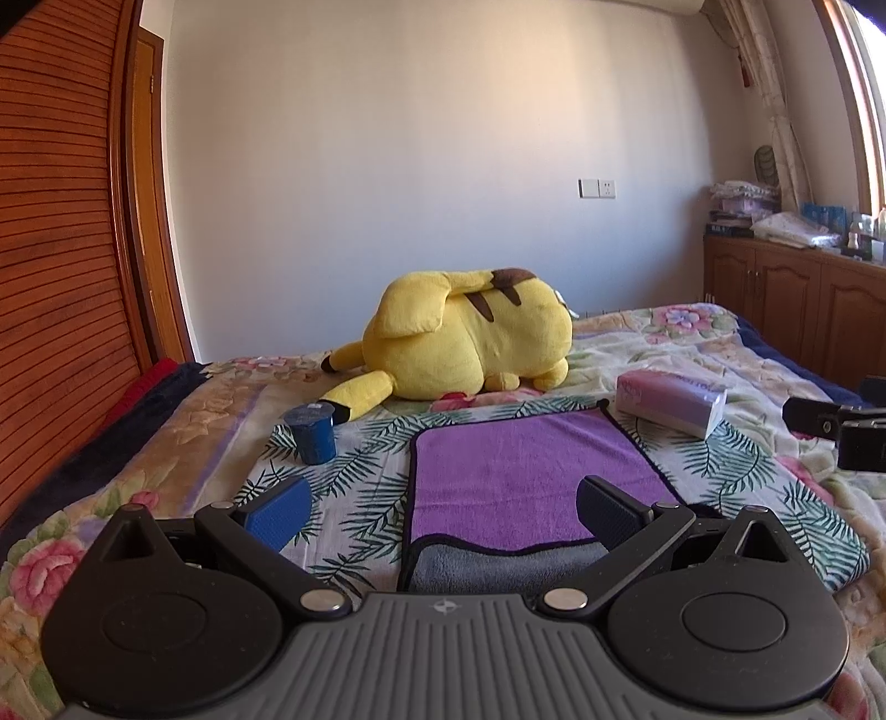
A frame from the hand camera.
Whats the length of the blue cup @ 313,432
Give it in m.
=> I'd guess 0.078 m.
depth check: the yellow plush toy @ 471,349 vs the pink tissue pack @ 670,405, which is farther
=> That would be the yellow plush toy.
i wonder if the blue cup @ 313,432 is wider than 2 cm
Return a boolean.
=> True
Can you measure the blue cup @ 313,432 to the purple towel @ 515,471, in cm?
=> Around 24.0 cm.
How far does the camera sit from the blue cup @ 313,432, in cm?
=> 47.4 cm, roughly.
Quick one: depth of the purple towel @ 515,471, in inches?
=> About 17.3 in from the camera.
